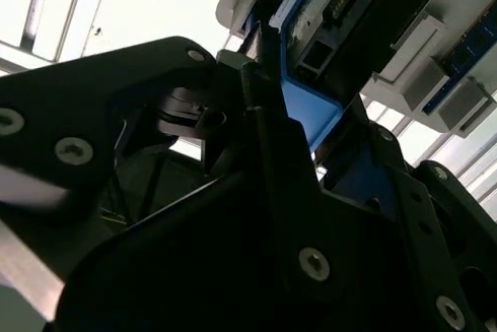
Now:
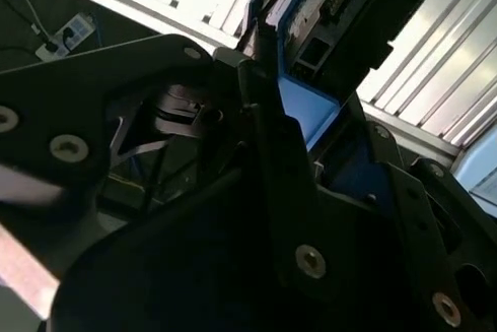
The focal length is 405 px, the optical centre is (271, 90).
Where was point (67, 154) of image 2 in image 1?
on the gripper
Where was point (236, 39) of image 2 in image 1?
hidden
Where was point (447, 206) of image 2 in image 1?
on the gripper
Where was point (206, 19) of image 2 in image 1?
hidden
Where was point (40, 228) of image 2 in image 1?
on the gripper
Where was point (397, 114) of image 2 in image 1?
hidden
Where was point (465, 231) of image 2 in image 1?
on the gripper
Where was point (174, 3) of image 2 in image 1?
hidden
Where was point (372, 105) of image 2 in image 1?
hidden
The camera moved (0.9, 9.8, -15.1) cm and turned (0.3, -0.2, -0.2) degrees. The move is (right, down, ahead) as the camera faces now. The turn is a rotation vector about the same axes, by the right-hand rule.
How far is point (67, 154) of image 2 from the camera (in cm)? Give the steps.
Match in image 1: it moves with the camera, so can't triangulate
Depth by eye ≈ 6.5 cm
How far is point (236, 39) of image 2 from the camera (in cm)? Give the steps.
Match in image 1: hidden, so can't triangulate
Depth by eye ≈ 47.8 cm
